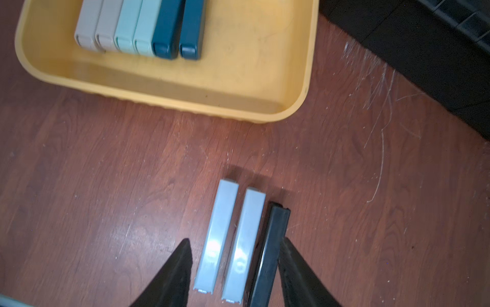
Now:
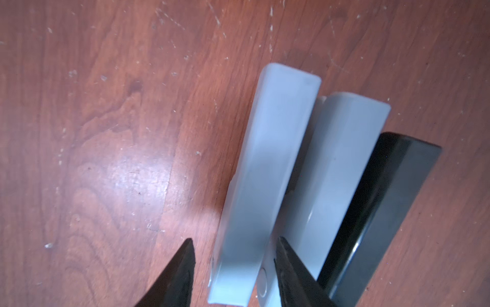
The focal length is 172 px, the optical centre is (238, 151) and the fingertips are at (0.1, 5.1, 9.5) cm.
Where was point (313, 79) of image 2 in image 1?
[236, 185]
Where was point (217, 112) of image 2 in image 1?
[205, 192]
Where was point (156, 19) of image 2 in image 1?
[183, 157]
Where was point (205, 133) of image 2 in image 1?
[199, 201]
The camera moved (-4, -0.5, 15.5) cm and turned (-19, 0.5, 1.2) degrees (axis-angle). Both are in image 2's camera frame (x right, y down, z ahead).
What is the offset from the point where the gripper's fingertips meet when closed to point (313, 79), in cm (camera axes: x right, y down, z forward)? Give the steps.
Match in image 1: (236, 185)
Lens distortion: small
With the camera's turn undone = (236, 185) rotated by (19, -0.5, -1.2) degrees = (235, 127)
Parallax in x = 235 - 313 = -78 px
Pixels from centre = 235 - 238 = -3 px
Depth = (focal length * move right - pixels from centre * move ahead) / parallax = (172 * (-4) - (-3) * 15.5) / (-78) = (-688 - (-46.5)) / (-78) = -641.5 / (-78) = 8.2 cm
Right of the camera ≈ 3.6 cm
Down from the camera ≈ -3.2 cm
From the fingertips = (right, down, depth) - fingertips = (3.6, -3.2, 8.2) - (0.1, 5.1, 9.5) = (3.5, -8.3, -1.3) cm
Between the fingers? no
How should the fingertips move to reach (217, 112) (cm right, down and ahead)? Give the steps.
Match in image 1: (205, 192)
Lens distortion: small, but non-square pixels can throw off triangulation
Estimated depth ≈ 11.4 cm
Right of the camera ≈ -1.4 cm
Down from the camera ≈ -2.4 cm
From the fingertips = (right, down, depth) - fingertips = (-1.4, -2.4, 11.4) - (0.1, 5.1, 9.5) = (-1.5, -7.5, 1.9) cm
Between the fingers? no
